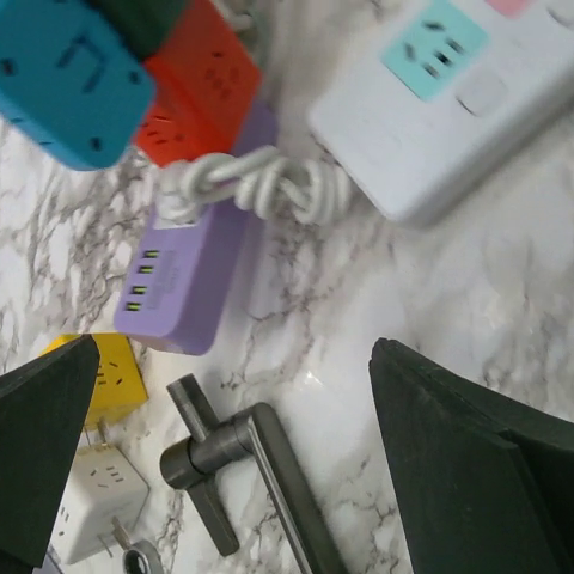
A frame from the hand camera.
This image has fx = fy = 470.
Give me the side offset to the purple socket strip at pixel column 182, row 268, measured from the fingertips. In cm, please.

Left 3.1 centimeters

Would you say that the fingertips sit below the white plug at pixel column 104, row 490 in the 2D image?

No

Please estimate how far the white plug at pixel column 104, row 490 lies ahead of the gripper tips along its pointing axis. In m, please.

0.022 meters

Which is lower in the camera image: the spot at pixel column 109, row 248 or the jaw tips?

The jaw tips

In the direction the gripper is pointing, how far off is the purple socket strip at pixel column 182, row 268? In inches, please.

3.3 inches

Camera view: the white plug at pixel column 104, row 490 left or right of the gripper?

Left

